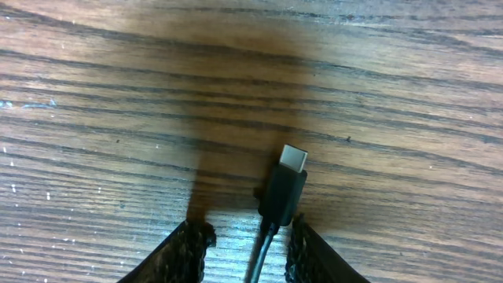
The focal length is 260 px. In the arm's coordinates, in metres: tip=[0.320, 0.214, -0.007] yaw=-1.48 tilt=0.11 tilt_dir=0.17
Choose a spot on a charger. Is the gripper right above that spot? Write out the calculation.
Charger: pixel (280, 196)
Where the gripper would land: (248, 228)
Gap right in the image ≈ 0.012 m
Gap up in the image ≈ 0.018 m
Image right, in the arm's axes = (cos(yaw), sin(yaw)) = (cos(-1.48), sin(-1.48)) = (0.091, -0.996)
Image up, in the arm's axes = (-sin(yaw), cos(yaw)) = (0.996, 0.091)
Move = gap right * image right + gap up * image up = 0.012 * (0.091, -0.996) + 0.018 * (0.996, 0.091) = (0.019, -0.010) m
New position = tip + move = (0.320, 0.214) + (0.019, -0.010) = (0.339, 0.204) m
Length of the move = sqrt(0.019^2 + (-0.010)^2) = 0.021 m
Lined up (within 0.02 m)? 0.021 >= 0.02, so no
